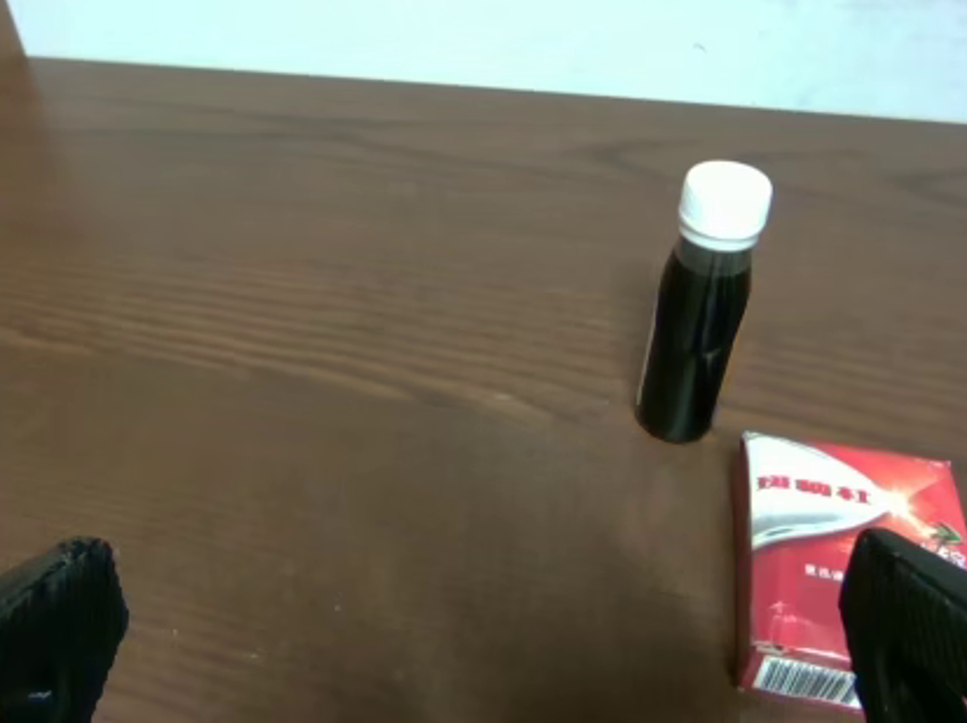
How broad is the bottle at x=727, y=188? Around 3.1 centimeters
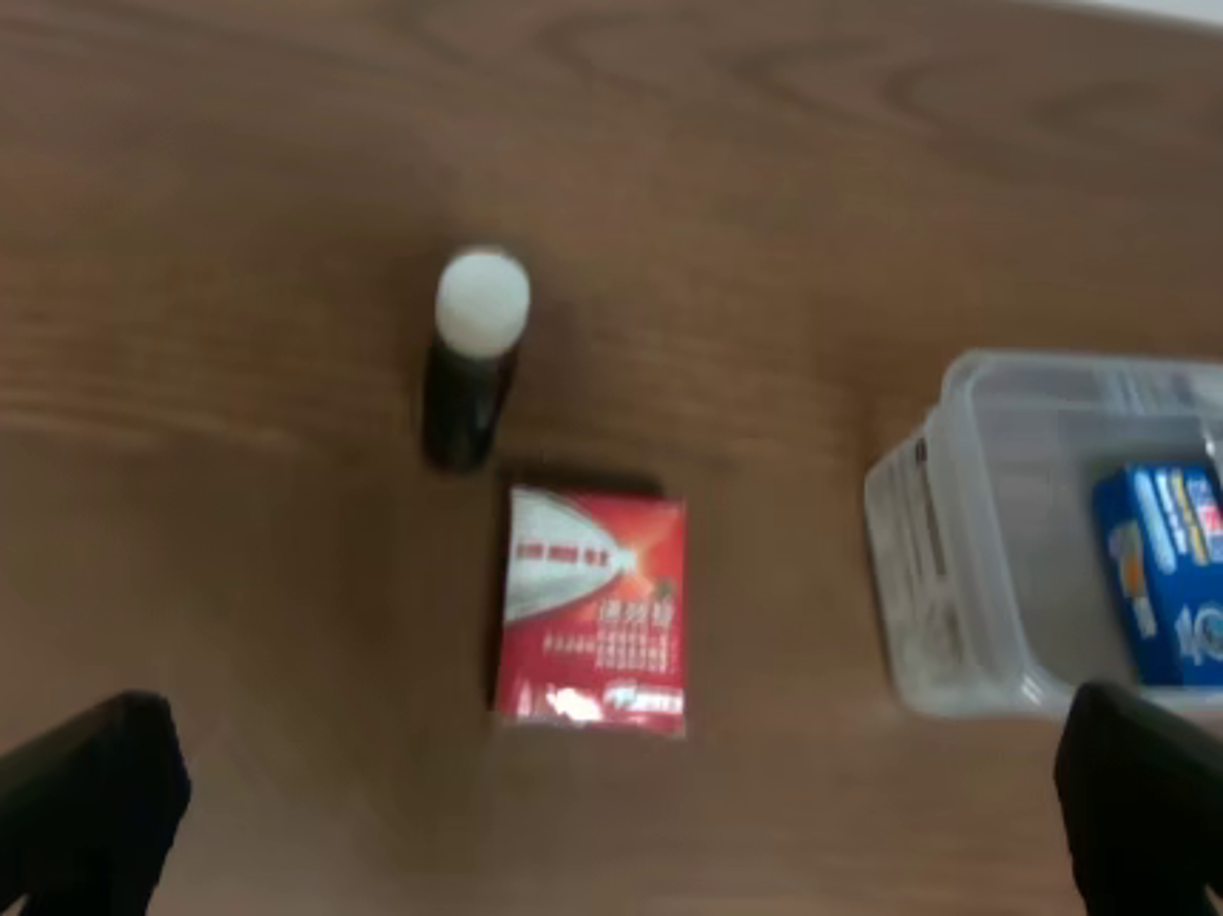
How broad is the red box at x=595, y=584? Around 6.7 centimeters
